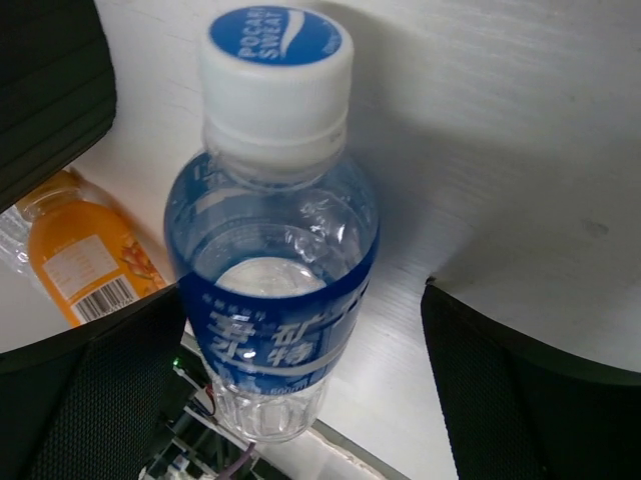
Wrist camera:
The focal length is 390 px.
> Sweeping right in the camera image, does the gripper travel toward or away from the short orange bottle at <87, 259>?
away from
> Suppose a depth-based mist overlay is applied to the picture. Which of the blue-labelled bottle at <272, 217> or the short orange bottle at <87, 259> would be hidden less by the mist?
the blue-labelled bottle
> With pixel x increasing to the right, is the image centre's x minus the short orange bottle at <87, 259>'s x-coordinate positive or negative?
positive
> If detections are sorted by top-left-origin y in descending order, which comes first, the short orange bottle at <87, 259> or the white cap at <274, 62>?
the short orange bottle
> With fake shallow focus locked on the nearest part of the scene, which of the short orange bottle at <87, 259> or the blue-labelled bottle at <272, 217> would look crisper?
the blue-labelled bottle
